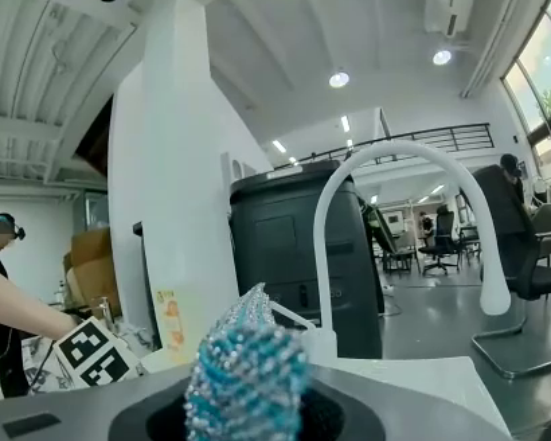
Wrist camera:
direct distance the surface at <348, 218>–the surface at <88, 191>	97.1 inches.
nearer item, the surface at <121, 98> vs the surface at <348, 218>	The surface at <348, 218>.
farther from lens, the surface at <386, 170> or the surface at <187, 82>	The surface at <386, 170>.
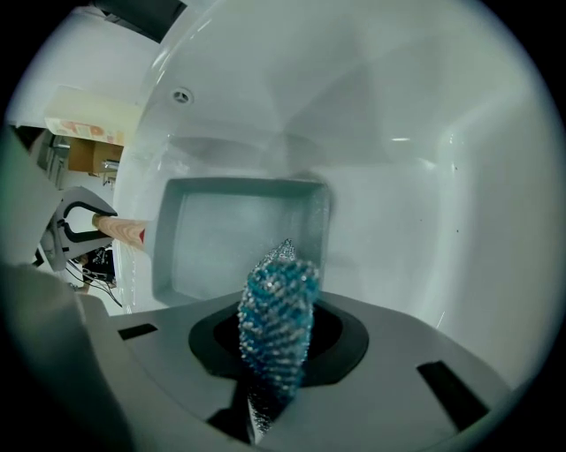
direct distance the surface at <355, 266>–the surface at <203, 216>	8.1 inches.
